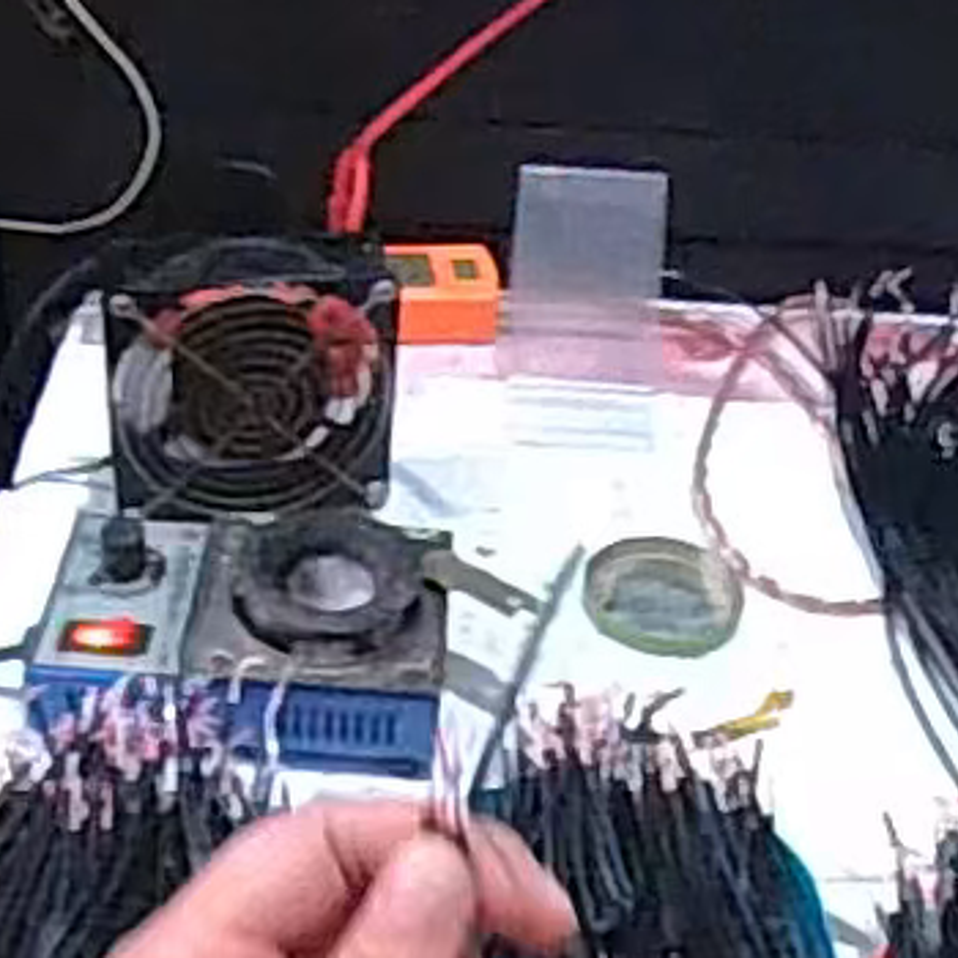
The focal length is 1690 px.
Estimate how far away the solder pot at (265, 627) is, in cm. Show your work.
Edges: (45, 608), (445, 653)
Real span ≈ 15.1 cm
Span in pixels = √((445 - 45)² + (653 - 608)²) = 403 px
Distance = focal length · real span / span in pixels = 1690 · 15.1 / 403 = 63.3 cm
